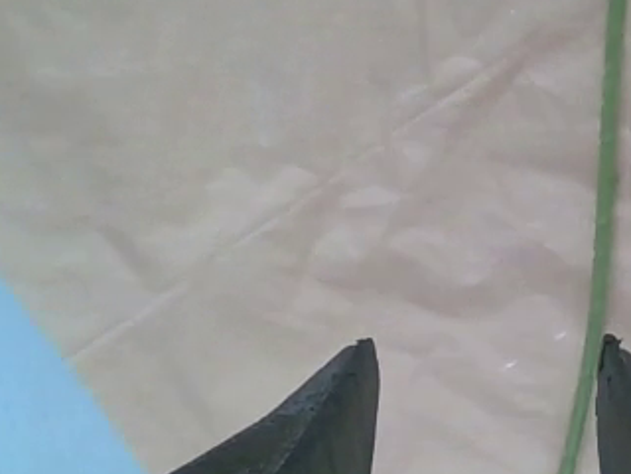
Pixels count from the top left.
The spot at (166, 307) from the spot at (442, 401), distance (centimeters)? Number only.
11.1
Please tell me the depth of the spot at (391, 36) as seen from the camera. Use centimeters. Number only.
28.4
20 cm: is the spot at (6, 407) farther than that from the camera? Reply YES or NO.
YES
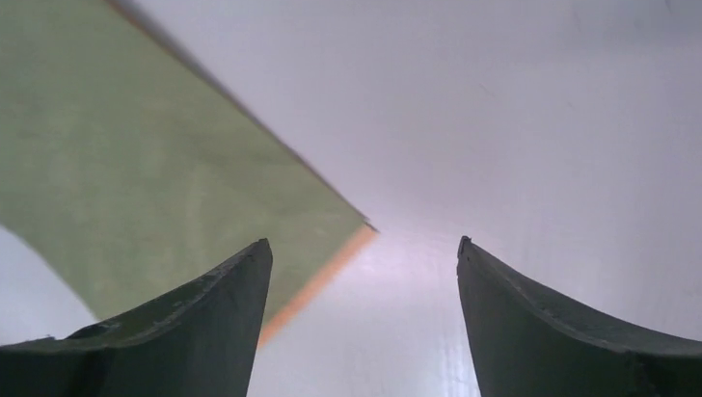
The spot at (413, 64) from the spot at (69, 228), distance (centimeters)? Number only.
33.2
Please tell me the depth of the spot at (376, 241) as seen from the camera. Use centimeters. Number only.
24.9
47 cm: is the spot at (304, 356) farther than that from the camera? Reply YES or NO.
NO
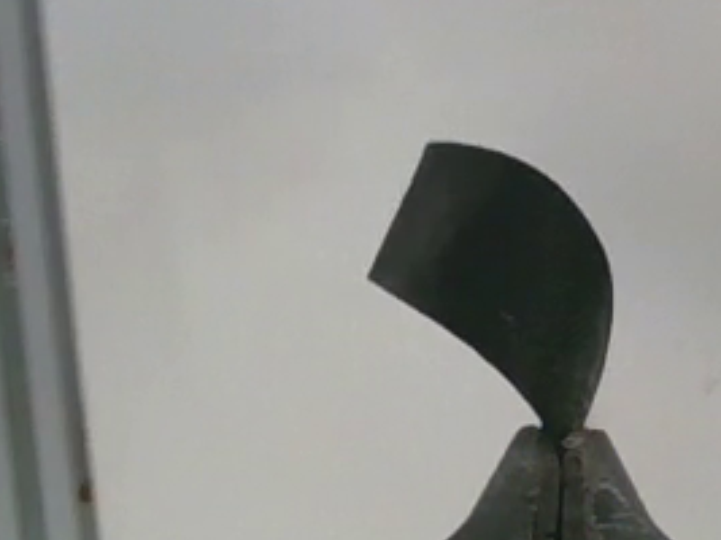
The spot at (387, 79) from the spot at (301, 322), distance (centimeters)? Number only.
6.2
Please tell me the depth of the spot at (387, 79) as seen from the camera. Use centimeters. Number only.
28.2
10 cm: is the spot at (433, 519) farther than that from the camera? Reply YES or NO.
YES
